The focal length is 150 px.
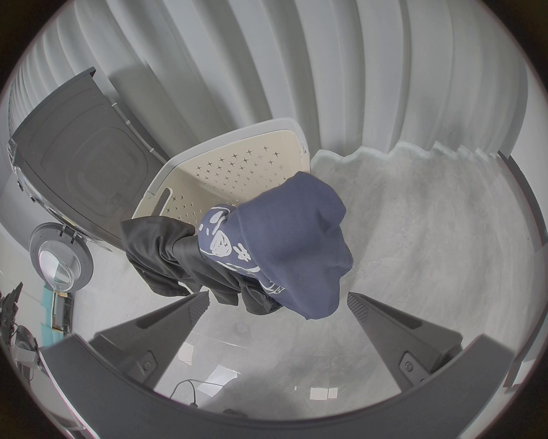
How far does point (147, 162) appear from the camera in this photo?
455mm

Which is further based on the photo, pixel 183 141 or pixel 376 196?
pixel 183 141

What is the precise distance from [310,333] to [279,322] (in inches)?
3.63

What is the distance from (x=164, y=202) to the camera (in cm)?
34.3

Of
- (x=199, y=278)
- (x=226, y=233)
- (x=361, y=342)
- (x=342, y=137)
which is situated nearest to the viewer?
(x=226, y=233)

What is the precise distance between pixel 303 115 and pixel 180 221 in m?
0.540

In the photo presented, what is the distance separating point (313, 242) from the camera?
0.130 m

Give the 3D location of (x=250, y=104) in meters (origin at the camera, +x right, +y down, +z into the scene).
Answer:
(-0.086, -0.419, 0.457)

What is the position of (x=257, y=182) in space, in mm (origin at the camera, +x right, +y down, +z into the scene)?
(-48, -104, 413)

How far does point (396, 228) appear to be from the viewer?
411 mm

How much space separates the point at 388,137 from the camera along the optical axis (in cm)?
49.5

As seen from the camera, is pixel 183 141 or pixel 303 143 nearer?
pixel 303 143

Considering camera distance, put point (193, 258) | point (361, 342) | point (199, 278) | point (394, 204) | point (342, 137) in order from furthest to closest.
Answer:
point (342, 137), point (394, 204), point (361, 342), point (199, 278), point (193, 258)

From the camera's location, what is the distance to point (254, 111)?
0.483 m

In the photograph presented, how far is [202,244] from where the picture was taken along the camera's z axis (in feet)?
0.497

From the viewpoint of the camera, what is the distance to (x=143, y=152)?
0.435 meters

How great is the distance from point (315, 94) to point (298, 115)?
124mm

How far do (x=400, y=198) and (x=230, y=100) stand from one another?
0.750m

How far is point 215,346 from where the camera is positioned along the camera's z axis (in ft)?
1.241

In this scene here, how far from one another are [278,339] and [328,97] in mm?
825

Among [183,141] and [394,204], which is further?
[183,141]

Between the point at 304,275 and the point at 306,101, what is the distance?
1.916 ft

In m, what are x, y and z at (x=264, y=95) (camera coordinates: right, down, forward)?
(-0.036, -0.477, 0.469)
